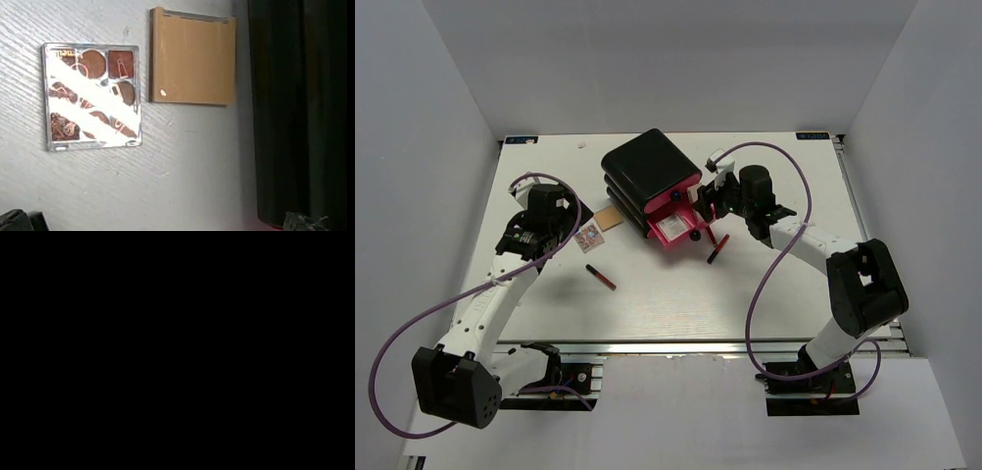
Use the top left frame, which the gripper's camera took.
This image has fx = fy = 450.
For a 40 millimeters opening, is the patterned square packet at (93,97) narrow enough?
No
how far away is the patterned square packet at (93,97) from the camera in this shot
312 millimeters
